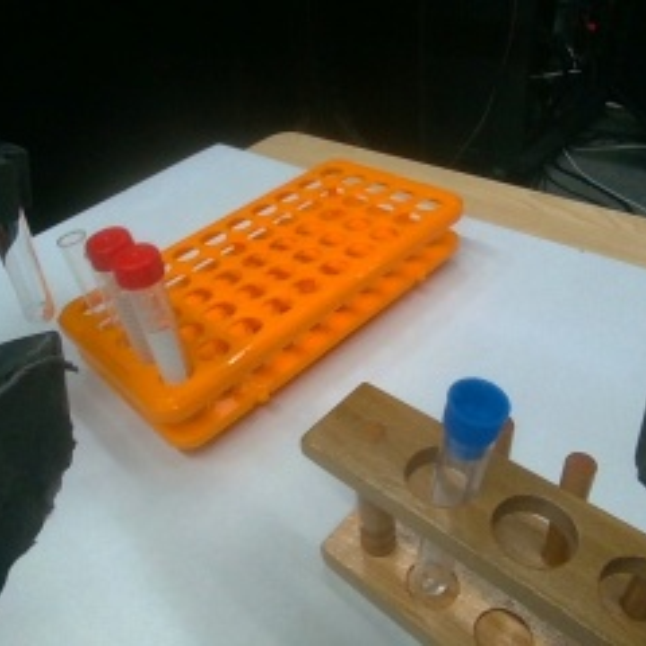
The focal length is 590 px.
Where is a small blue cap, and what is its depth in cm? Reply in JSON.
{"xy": [477, 410], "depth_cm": 15.2}
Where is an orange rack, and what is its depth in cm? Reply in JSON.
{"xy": [292, 270], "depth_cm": 34.8}
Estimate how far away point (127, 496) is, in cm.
29.5
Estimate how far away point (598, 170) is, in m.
1.728
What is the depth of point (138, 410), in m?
0.301
